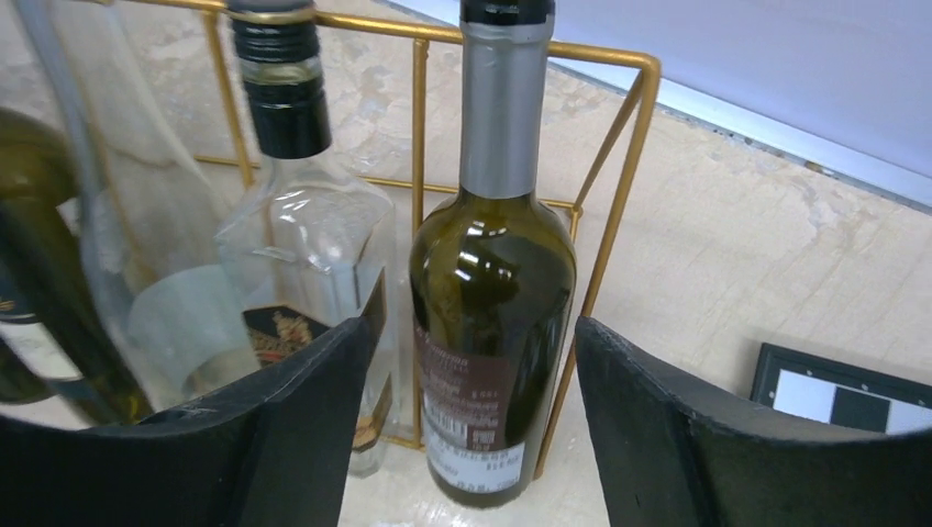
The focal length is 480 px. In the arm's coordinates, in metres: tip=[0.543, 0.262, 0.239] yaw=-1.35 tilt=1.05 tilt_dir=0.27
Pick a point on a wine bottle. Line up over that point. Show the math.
Wine bottle: at (495, 286)
Spot straight below the gripper: (480, 362)
Error right in the image ≈ 0.006 m
Error up in the image ≈ 0.028 m
Image right, in the arm's axes = (cos(yaw), sin(yaw)) = (cos(-1.35), sin(-1.35)) = (0.219, -0.976)
Image up, in the arm's axes = (-sin(yaw), cos(yaw)) = (0.976, 0.219)
Move = error right × image right + error up × image up = 0.006 × (0.219, -0.976) + 0.028 × (0.976, 0.219) = (0.029, 0.000) m
New position = tip + move = (0.543, 0.262) + (0.029, 0.000) = (0.572, 0.262) m
Length of the move = √(0.029² + 0.000²) = 0.029 m
Lined up already (within 0.02 m)? 0.029 ≥ 0.02, so no
